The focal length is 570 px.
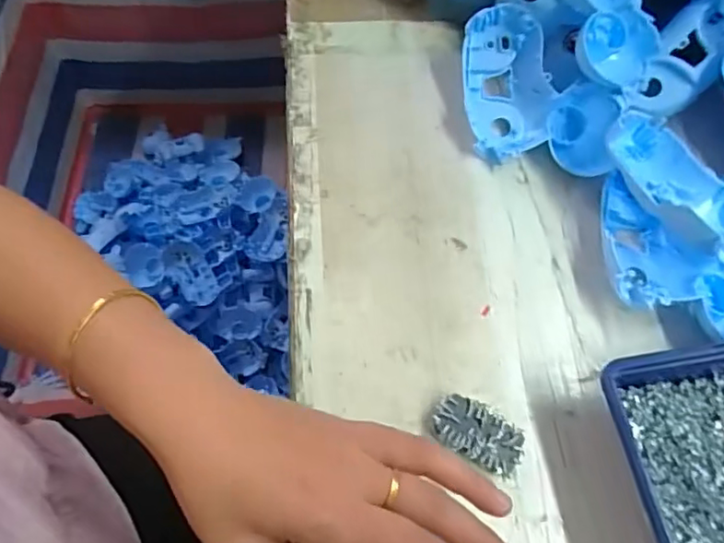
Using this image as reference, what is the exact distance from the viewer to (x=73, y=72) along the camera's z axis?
3.995 ft

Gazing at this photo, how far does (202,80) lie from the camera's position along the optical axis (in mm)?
1230

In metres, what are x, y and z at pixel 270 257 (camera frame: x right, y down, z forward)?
(-0.163, -0.028, 1.002)

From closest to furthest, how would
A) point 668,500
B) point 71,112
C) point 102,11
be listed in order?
point 668,500
point 102,11
point 71,112

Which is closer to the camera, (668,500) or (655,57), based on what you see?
(668,500)

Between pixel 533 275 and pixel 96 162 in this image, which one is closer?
pixel 533 275

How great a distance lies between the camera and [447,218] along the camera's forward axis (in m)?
0.428

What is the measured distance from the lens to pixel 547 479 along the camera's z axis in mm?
363

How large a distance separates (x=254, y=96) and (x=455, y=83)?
920 millimetres

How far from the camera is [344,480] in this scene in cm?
25.5

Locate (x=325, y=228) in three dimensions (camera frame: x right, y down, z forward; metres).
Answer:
(-0.028, -0.034, 0.421)

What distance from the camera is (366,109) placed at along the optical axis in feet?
1.548

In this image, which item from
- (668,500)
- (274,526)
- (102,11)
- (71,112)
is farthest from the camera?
(71,112)

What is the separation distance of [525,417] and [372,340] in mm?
109

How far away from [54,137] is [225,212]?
599 millimetres

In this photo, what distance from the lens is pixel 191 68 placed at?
47.14 inches

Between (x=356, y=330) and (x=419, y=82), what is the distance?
0.235m

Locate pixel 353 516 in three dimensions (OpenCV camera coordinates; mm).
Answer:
(-4, 100, 247)

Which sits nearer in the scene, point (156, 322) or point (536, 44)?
point (156, 322)

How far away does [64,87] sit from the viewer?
1.256 meters

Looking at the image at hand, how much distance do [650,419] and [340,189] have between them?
25.5cm

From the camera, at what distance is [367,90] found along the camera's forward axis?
48.2 centimetres
